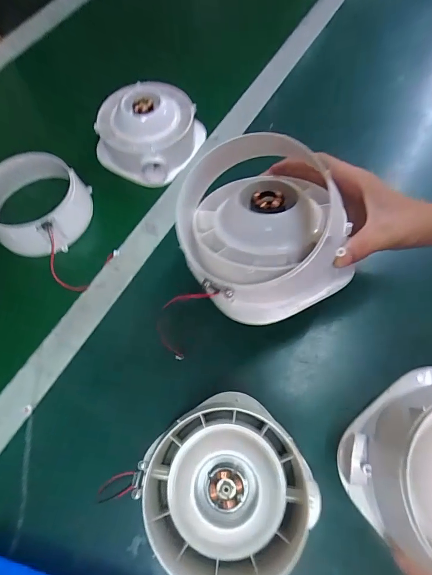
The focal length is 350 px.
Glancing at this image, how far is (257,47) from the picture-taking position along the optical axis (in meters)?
1.033

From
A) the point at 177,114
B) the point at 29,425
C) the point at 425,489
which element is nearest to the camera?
the point at 425,489

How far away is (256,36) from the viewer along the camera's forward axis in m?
0.973

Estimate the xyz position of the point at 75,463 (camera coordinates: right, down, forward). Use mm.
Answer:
(-140, 177, 350)

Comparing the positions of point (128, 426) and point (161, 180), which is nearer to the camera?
point (128, 426)

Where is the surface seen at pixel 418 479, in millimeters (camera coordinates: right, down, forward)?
(135, 128, 233)

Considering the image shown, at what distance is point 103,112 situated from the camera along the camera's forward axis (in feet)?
1.531

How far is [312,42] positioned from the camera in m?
0.595

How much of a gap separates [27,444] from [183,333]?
0.189m

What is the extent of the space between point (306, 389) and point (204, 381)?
0.397 ft

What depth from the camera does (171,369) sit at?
0.398 metres

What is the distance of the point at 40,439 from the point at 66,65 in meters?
0.719

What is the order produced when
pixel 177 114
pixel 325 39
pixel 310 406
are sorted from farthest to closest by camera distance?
pixel 325 39 > pixel 177 114 > pixel 310 406

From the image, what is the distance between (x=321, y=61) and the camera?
655 mm

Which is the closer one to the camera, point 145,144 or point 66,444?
point 66,444

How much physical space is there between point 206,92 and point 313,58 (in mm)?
598

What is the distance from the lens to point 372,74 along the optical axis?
75.2cm

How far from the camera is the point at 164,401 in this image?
1.280 ft

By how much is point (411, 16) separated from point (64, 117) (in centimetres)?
75.2

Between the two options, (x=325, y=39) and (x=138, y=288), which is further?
(x=325, y=39)

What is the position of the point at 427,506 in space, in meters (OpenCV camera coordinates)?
(0.135, 0.141, 0.225)

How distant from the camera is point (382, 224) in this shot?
0.296 m

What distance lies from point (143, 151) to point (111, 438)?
342 millimetres
